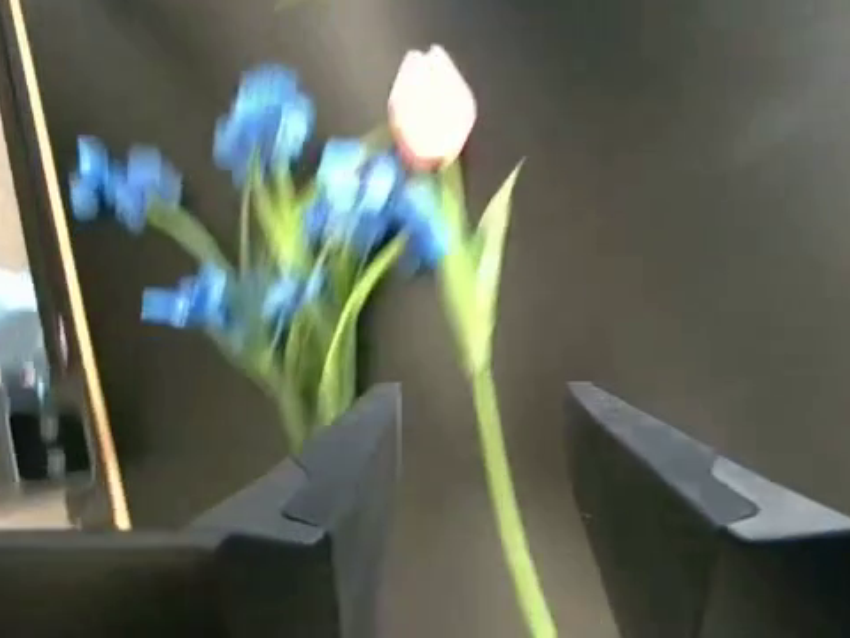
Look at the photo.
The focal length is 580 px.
> Planning a pinch grasp on the pink tulip at 431,103: how wide is it, in centimetres? Tell me briefly.
Something like 4.3 cm.
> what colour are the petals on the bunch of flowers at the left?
mostly blue
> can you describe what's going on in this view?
a dark two-jawed gripper is open in front of some flowers. a single tulip on a long green stem stands between the jaws, with a bunch of other flowers to its left. the background is a plain dark surface, and the image is a bit blurry.
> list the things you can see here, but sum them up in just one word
flowers
> please estimate depth for the pink tulip at 431,103
Use centimetres. Tell me briefly.
Approximately 28.0 cm.
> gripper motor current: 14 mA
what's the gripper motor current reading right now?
the gripper motor current is 14 mA.
